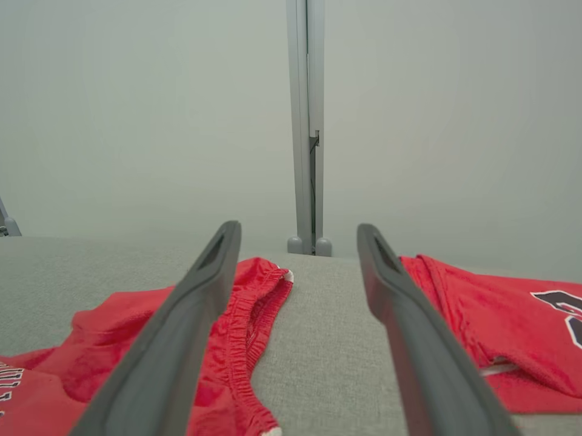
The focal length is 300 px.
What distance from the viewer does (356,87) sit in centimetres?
58.3

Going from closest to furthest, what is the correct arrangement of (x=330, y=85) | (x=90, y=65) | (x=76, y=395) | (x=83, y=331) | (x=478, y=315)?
(x=76, y=395) < (x=83, y=331) < (x=478, y=315) < (x=330, y=85) < (x=90, y=65)

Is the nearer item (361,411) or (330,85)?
(361,411)

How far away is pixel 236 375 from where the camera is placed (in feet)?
0.751

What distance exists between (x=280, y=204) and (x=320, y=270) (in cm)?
34.7

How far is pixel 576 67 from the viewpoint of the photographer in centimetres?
47.8

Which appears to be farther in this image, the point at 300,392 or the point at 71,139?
the point at 71,139

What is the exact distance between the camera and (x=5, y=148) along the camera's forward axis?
886mm

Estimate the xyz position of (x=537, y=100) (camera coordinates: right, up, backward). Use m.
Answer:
(0.450, 0.215, -0.514)

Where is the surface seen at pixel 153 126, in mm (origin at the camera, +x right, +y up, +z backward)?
(-333, 222, -730)

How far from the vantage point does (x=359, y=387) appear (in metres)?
0.236

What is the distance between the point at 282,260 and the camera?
443mm

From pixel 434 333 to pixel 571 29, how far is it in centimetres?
68.3

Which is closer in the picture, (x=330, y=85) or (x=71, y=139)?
(x=330, y=85)

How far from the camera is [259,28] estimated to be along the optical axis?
1.913 ft

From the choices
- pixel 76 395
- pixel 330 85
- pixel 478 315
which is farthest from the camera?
pixel 330 85

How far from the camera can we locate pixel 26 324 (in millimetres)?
322

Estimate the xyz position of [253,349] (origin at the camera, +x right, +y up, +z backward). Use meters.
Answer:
(-0.032, -0.114, -0.261)

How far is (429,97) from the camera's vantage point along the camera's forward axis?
55.8 centimetres

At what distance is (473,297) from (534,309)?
5.5 cm

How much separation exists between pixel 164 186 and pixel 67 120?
30.8 centimetres

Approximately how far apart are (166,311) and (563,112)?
71.9 centimetres

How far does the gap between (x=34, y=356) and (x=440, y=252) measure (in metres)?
0.708
